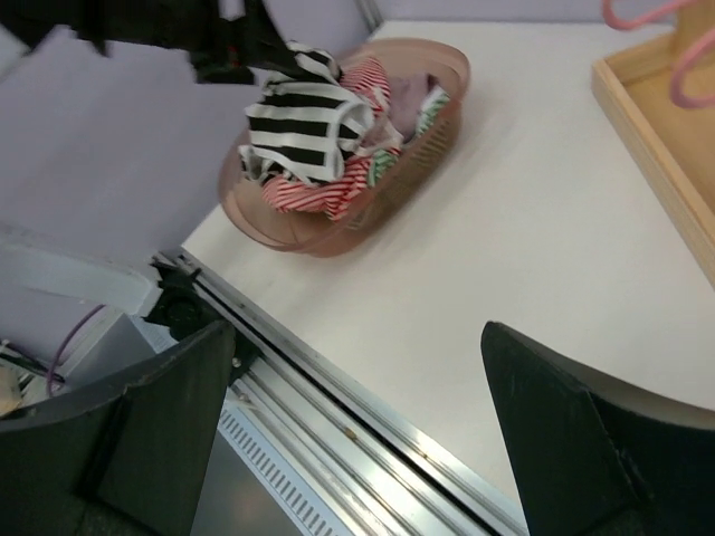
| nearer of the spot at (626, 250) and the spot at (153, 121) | The spot at (626, 250). |
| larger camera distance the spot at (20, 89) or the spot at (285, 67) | The spot at (20, 89). |
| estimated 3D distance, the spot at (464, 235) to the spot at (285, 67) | 31.4 cm. |
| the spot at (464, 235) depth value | 60.7 cm. |
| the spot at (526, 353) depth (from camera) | 11.1 cm. |
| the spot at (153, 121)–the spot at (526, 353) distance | 86.3 cm. |
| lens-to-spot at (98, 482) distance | 7.3 cm. |
